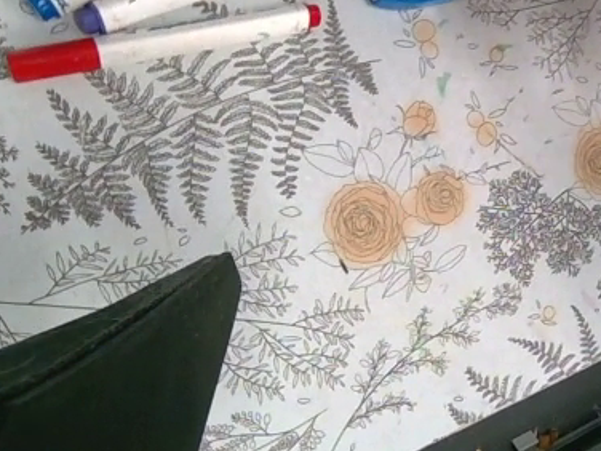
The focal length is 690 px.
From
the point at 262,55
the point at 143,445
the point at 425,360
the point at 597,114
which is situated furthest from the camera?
the point at 597,114

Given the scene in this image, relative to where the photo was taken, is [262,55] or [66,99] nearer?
[66,99]

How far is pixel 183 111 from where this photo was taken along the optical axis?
299 mm

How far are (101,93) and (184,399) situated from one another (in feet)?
0.622

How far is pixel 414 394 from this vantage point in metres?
0.333

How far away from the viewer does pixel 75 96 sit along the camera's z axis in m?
0.288

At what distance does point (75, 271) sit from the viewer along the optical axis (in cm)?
29.0

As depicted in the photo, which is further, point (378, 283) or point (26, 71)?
point (378, 283)

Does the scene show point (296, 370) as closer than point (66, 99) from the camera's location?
No

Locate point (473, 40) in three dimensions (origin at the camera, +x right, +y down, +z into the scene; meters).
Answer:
(0.088, -0.094, 0.337)

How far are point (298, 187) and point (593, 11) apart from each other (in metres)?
0.199

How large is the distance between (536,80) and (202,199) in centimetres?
18.3

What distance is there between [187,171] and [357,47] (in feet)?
0.314

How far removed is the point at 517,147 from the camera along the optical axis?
345 mm

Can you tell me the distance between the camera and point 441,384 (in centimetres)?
33.7

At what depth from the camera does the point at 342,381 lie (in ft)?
1.056

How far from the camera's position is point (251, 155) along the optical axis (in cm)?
30.7

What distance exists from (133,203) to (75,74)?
0.179ft

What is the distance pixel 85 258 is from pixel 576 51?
26.5 centimetres

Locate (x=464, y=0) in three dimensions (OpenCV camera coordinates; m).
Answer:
(0.082, -0.114, 0.335)

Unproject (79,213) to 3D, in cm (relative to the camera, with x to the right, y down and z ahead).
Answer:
(-8.3, -0.5, 28.9)

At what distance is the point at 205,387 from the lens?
0.139m

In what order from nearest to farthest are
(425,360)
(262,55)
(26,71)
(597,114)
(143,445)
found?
(143,445), (26,71), (262,55), (425,360), (597,114)
